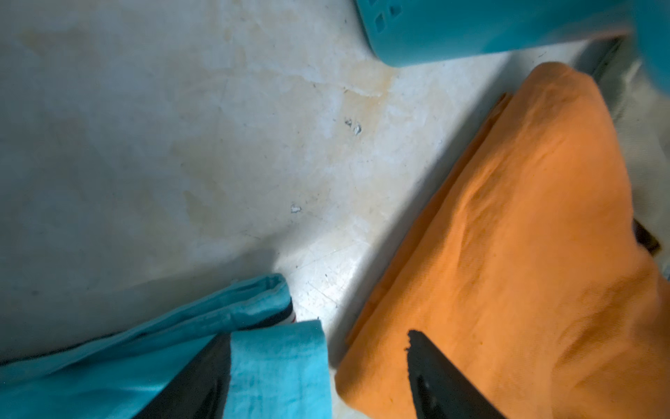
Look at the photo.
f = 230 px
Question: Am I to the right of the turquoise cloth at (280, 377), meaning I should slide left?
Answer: yes

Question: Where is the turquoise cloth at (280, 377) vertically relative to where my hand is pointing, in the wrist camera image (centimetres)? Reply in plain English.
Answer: 1.8 cm down in the tool frame.

